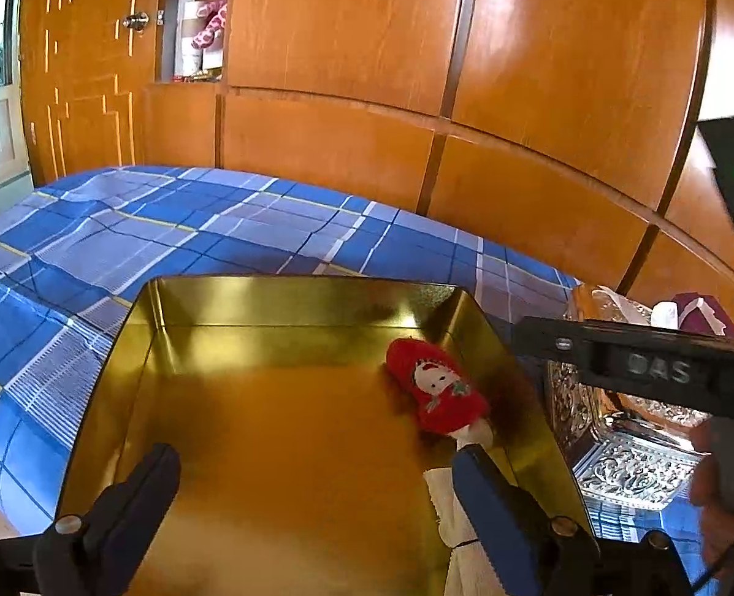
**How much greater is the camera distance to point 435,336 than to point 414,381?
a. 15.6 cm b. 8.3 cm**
b.

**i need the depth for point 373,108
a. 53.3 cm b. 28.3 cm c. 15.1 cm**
a.

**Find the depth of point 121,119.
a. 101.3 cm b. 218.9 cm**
a.

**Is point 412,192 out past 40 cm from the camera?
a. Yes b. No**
a.

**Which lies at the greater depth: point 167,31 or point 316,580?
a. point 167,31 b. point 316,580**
a.

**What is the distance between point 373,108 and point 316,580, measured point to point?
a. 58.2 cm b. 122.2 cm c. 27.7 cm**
a.

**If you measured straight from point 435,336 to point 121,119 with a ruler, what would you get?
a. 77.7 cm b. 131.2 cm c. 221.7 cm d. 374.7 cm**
b.

